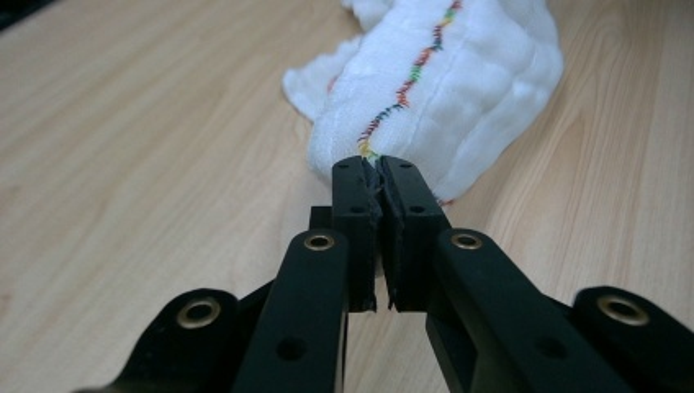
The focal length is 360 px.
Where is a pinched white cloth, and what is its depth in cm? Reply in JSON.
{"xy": [428, 92], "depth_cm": 14.0}
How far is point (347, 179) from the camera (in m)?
0.094
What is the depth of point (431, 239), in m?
0.078
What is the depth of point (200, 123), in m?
0.246
